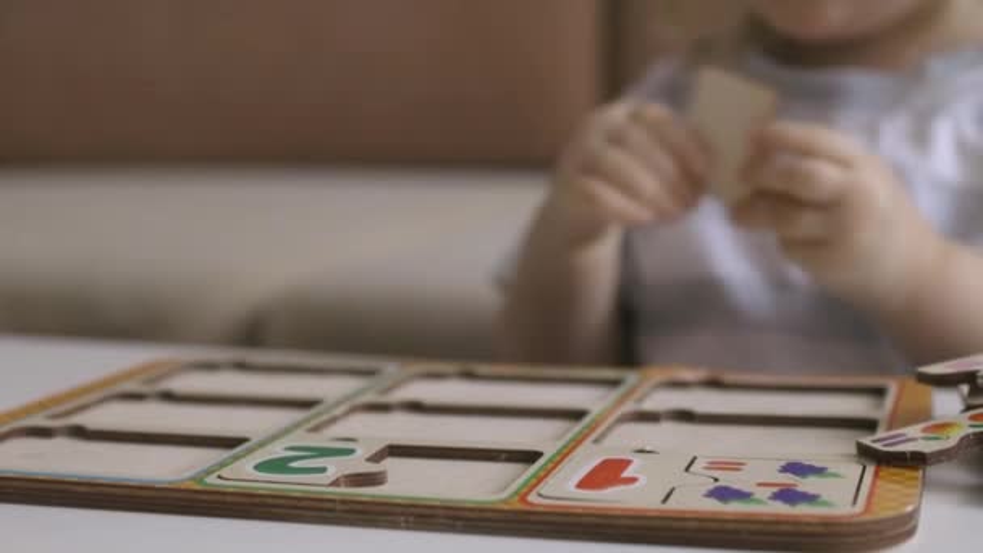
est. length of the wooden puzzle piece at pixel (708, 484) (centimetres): 8.5
